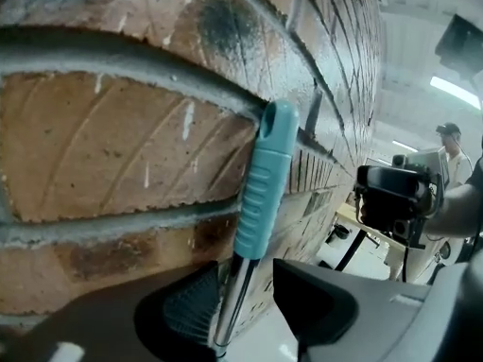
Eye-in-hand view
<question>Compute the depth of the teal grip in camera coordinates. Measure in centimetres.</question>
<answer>7.6</answer>
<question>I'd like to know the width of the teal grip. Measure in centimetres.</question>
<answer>2.1</answer>
